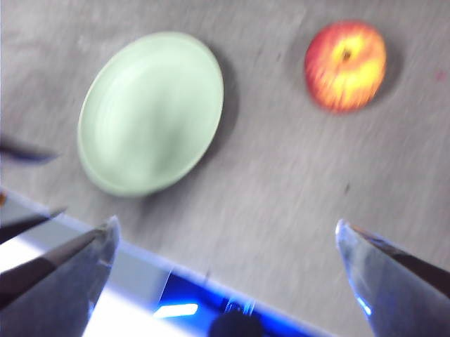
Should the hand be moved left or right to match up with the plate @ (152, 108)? Left!
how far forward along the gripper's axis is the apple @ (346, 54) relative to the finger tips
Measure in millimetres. The apple @ (346, 54) is 171 mm ahead.
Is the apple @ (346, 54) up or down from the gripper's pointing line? Shift up.
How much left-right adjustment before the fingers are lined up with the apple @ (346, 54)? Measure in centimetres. Around 9.8 cm right.
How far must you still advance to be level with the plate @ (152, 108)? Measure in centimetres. 29.3 cm from the fingertips.
